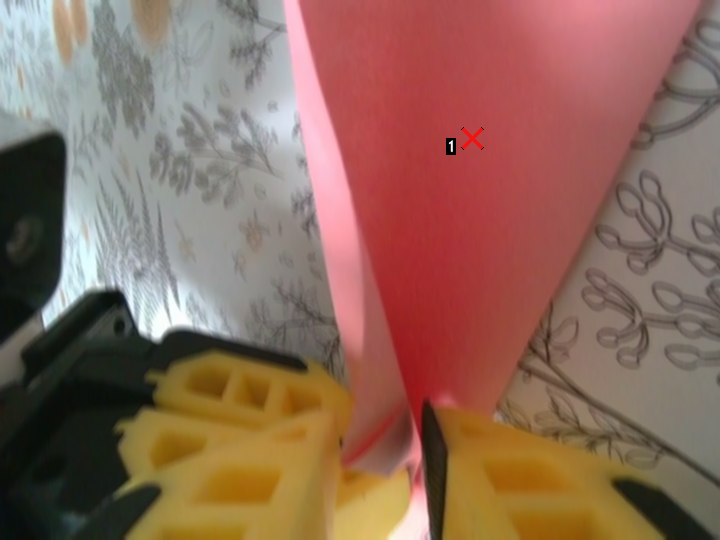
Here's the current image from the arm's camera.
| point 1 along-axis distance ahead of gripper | 8mm. |
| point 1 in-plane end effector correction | Right 14mm and up 55mm. |
